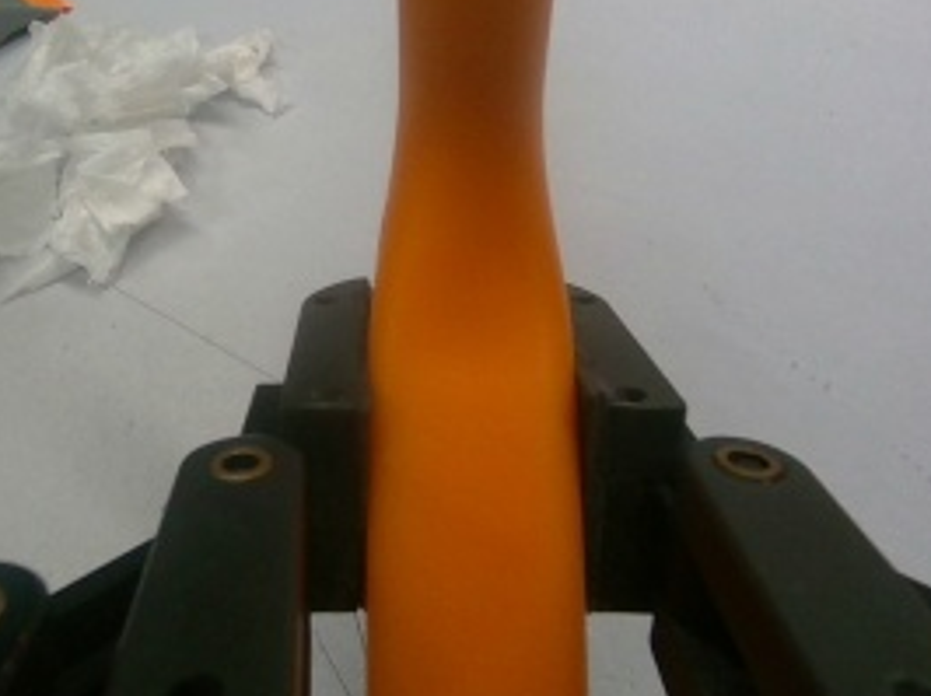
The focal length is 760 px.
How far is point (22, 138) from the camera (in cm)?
27.8
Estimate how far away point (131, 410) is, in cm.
23.2
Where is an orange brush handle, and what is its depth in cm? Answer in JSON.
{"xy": [477, 655], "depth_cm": 6.9}
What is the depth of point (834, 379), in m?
0.195
